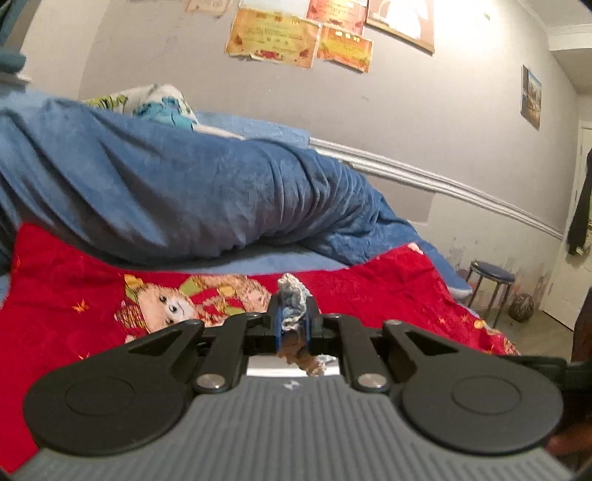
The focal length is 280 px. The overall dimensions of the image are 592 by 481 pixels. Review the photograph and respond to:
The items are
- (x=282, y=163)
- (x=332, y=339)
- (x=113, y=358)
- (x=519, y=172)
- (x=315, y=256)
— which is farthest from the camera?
(x=519, y=172)

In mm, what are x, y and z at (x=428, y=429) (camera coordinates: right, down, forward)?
(27, 38, 39)

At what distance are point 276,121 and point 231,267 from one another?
0.728 meters

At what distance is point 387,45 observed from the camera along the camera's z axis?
3.466 feet

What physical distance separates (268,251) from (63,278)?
52.1 cm

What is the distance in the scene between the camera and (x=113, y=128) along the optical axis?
429 mm

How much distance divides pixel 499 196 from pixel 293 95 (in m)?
1.444

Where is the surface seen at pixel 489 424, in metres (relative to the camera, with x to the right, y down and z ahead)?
(0.040, 0.039, 0.035)

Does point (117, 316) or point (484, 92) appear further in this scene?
point (484, 92)

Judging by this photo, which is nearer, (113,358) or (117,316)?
(113,358)

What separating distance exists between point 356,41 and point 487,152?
40.08 inches

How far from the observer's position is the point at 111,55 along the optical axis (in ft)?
2.765

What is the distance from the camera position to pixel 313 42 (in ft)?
3.304

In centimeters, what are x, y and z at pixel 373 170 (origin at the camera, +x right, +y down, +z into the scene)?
(37.1, -29.9, 121.4)

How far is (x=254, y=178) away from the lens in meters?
0.569

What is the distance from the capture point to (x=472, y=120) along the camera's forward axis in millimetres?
1245

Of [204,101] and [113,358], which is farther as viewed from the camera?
[204,101]

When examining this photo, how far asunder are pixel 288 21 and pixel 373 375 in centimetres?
133.3

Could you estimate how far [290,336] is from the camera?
0.399ft

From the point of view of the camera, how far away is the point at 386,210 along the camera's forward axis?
0.935 metres

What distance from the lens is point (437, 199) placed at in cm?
133.3

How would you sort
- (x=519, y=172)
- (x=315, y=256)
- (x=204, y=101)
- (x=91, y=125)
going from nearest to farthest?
(x=91, y=125), (x=315, y=256), (x=204, y=101), (x=519, y=172)

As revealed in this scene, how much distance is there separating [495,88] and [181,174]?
1853 mm
